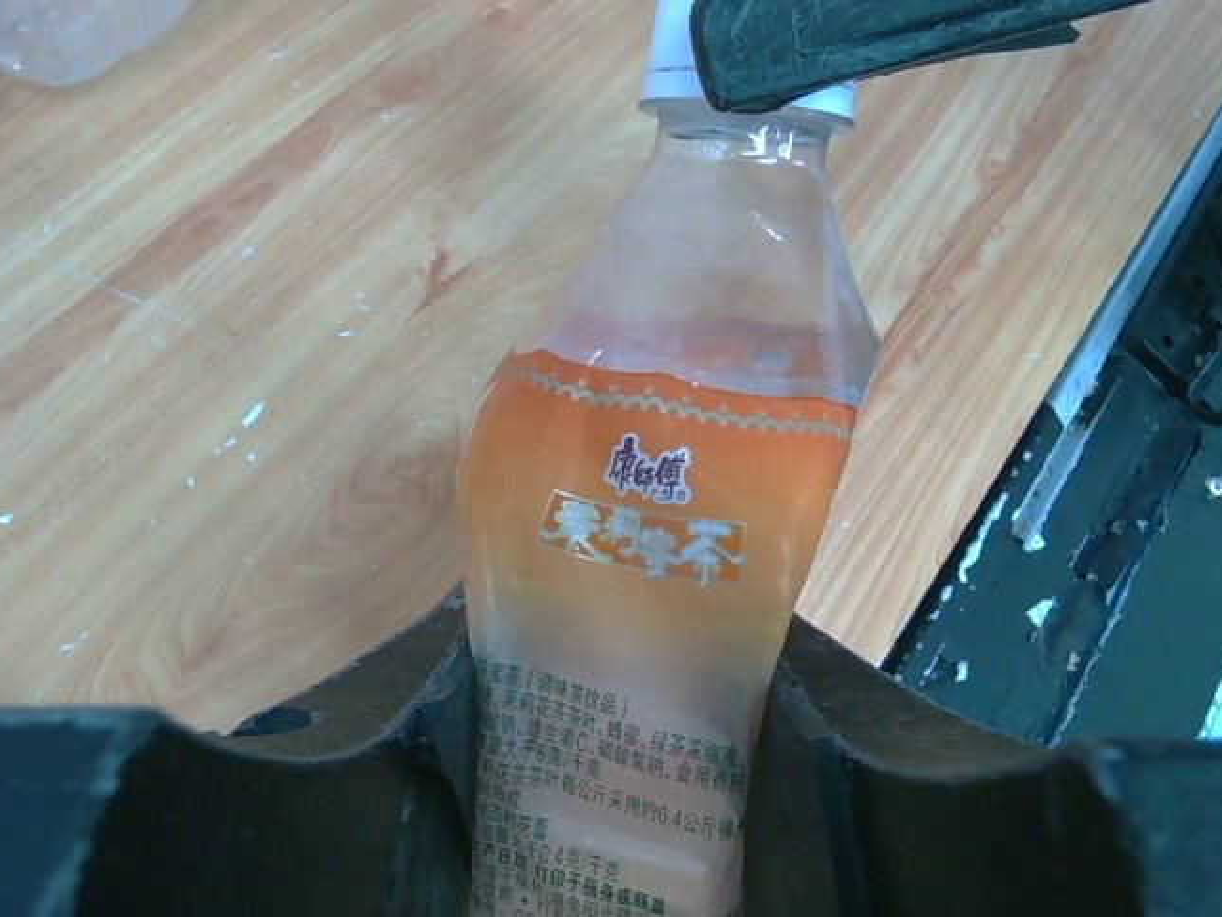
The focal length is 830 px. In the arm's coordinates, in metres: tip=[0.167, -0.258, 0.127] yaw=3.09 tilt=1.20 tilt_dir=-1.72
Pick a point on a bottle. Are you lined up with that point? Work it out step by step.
Bottle: at (652, 469)
Spot straight below the gripper: (616, 562)
Gap right in the image ≈ -0.009 m, ignoring height (the point only appears right of the landing spot because of the viewpoint)
Gap up in the image ≈ 0.002 m
Image right, in the arm's axes = (cos(yaw), sin(yaw)) = (cos(3.09), sin(3.09)) = (-0.999, 0.052)
Image up, in the arm's axes = (-sin(yaw), cos(yaw)) = (-0.052, -0.999)
Move = gap right × image right + gap up × image up = -0.009 × (-0.999, 0.052) + 0.002 × (-0.052, -0.999) = (0.009, -0.002) m
Target = tip + move = (0.167, -0.258) + (0.009, -0.002) = (0.176, -0.260) m
Length of the move = √(0.009² + (-0.002)²) = 0.009 m
Lined up (within 0.02 m)? 0.009 < 0.02, so yes
